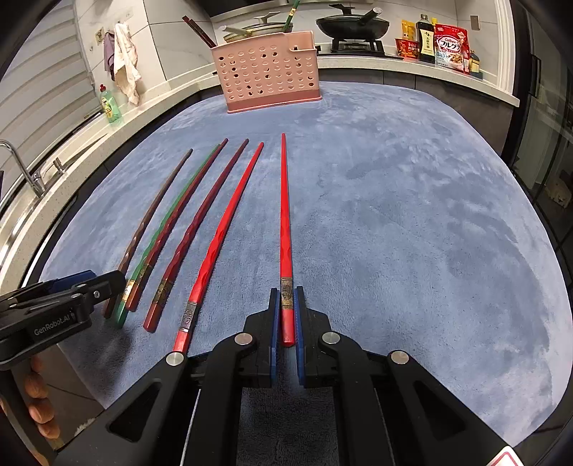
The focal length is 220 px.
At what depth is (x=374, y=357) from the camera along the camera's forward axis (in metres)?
0.066

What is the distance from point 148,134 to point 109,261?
0.499m

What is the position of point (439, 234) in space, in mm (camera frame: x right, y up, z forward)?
(112, 5, 137)

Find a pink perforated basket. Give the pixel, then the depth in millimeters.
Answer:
[269, 72], 309 millimeters

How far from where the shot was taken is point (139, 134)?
45.4cm

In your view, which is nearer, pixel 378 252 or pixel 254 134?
pixel 378 252

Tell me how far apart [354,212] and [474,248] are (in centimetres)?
10.2

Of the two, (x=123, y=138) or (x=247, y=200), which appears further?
(x=123, y=138)

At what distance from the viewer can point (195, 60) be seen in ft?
2.499

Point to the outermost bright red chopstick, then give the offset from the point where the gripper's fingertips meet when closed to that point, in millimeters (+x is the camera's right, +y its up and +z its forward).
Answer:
(284,214), offset (-4, 56, 38)

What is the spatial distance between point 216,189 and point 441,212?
20.2 cm

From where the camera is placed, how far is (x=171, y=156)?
286 mm

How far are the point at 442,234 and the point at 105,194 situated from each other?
44.0 cm

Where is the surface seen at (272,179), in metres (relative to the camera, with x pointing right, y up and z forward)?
(-0.014, 0.057, 0.201)

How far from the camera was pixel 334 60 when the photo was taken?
53.5 cm

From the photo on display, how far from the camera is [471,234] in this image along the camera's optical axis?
13.1cm

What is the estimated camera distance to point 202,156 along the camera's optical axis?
0.858ft

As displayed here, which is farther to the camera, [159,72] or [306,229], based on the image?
[159,72]

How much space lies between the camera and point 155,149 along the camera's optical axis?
1.080ft
